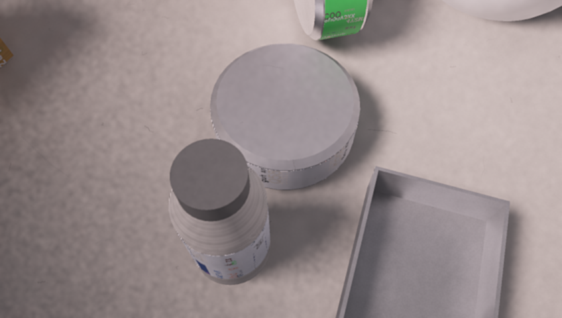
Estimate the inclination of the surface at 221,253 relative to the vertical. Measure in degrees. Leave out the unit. 0
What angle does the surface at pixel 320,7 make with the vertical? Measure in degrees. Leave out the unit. 11
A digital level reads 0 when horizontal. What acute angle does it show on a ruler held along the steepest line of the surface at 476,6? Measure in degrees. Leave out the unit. 68
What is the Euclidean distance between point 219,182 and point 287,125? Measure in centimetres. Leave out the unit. 9.1
